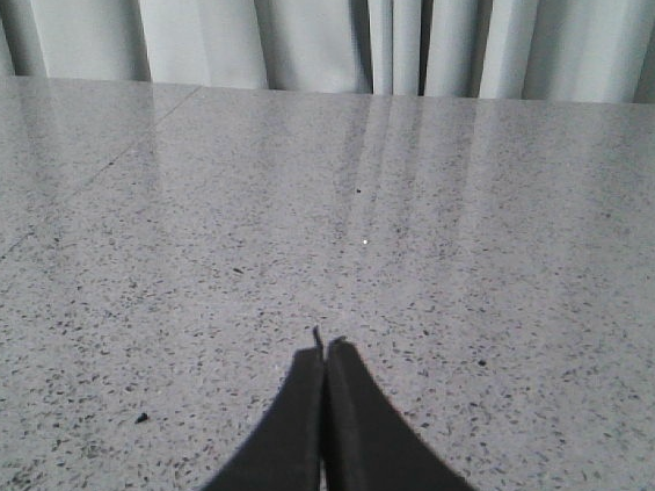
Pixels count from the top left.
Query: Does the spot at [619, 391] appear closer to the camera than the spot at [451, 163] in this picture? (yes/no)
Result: yes
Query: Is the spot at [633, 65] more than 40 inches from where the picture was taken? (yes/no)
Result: no
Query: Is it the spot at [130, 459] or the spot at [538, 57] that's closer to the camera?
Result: the spot at [130, 459]
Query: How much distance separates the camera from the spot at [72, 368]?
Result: 8.9 inches
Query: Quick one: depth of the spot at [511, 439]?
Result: 7.9 inches
